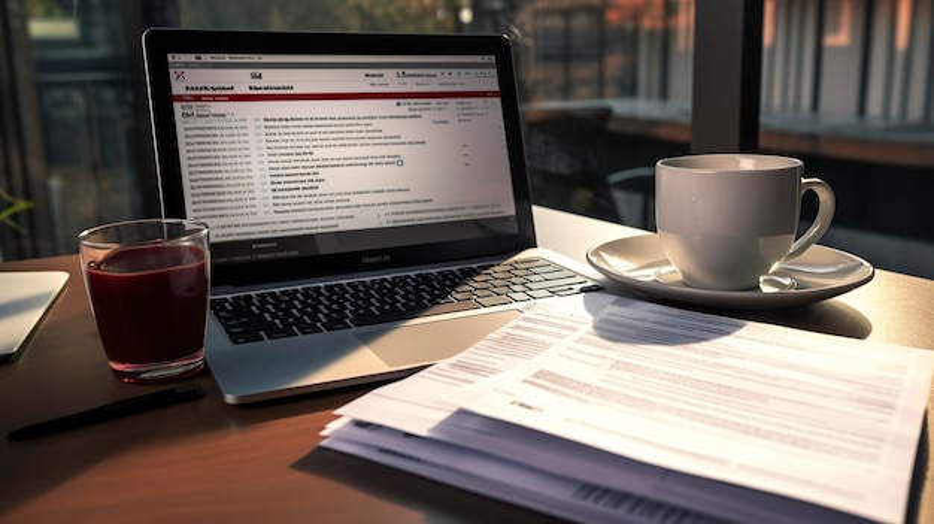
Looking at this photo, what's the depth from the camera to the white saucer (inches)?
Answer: 32.6
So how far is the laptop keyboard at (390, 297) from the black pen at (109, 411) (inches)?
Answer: 8.8
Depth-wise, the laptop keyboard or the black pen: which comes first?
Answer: black pen
